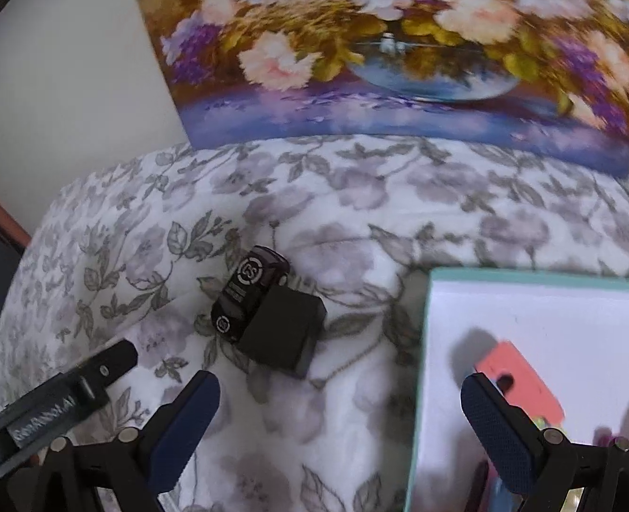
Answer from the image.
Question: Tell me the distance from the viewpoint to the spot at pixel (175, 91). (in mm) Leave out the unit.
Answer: 298

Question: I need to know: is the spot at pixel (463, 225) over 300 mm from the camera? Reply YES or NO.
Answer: NO

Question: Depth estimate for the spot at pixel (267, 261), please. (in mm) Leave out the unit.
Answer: 198

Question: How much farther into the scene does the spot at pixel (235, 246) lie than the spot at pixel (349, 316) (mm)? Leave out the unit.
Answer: 55

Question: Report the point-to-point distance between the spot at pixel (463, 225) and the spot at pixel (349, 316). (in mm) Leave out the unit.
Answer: 120

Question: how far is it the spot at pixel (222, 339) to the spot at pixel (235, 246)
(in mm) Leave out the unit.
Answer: 84

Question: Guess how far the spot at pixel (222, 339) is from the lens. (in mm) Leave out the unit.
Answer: 209

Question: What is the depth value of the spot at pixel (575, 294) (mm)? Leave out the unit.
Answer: 152

